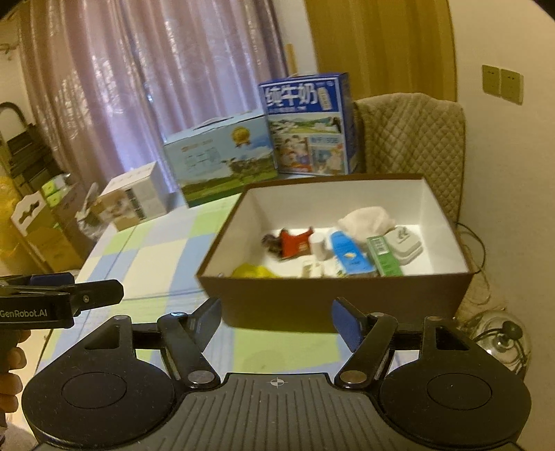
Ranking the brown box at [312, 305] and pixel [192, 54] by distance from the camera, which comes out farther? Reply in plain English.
Pixel [192, 54] is the more distant one.
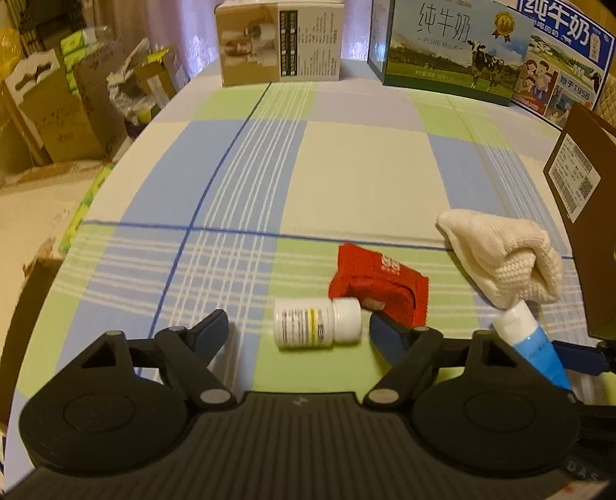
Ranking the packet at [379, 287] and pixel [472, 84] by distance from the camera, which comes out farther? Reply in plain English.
Pixel [472, 84] is the more distant one.
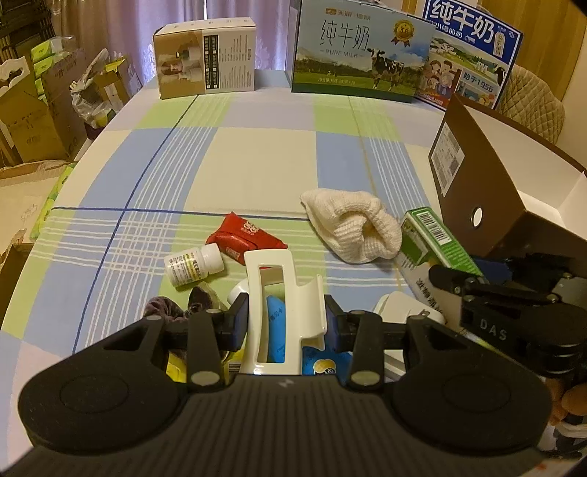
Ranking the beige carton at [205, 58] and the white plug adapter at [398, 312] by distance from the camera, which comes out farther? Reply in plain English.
The beige carton is the more distant one.
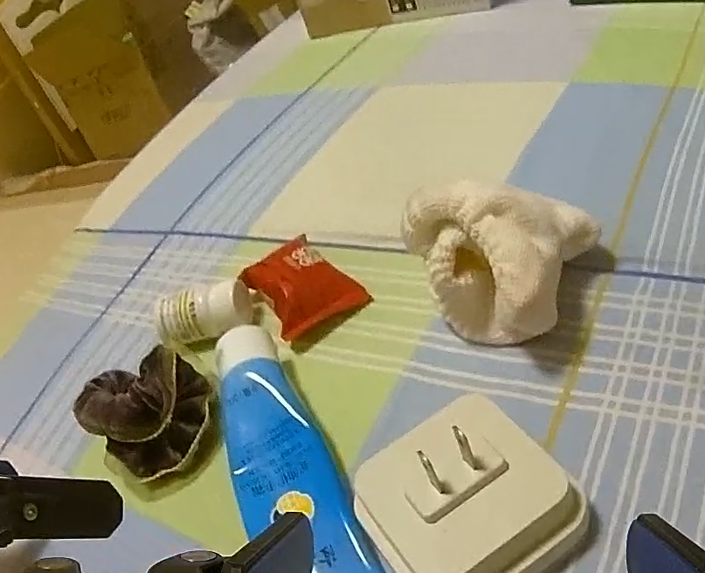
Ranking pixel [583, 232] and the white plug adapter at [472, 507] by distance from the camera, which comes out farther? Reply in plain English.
Pixel [583, 232] is the more distant one.
